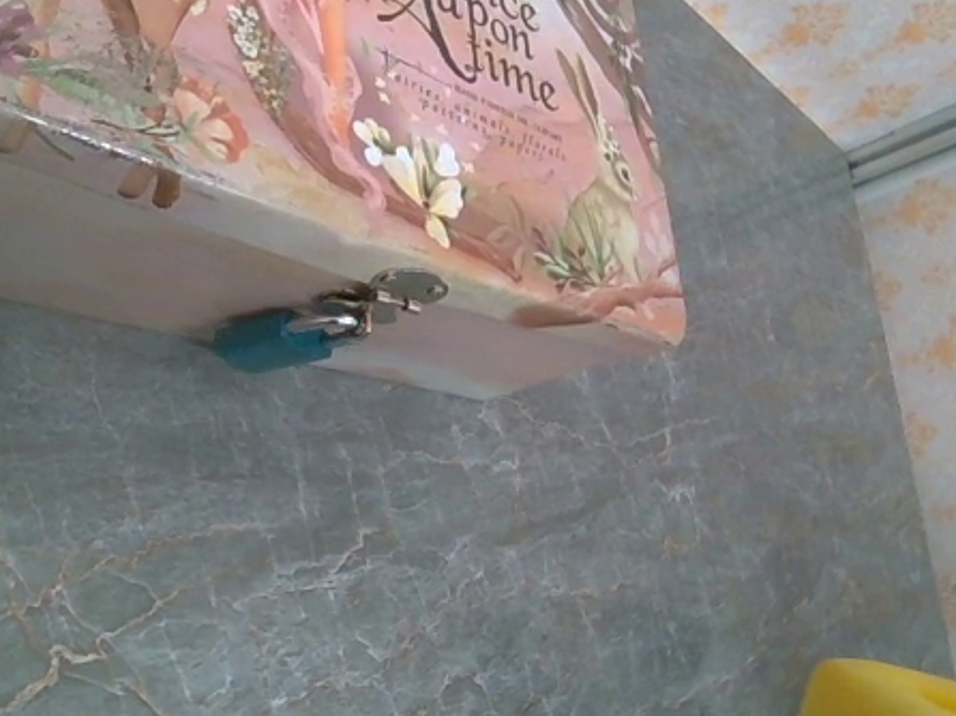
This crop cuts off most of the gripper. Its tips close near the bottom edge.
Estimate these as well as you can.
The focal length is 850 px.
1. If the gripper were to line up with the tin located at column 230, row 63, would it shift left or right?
left
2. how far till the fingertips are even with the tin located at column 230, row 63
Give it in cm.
12.2 centimeters
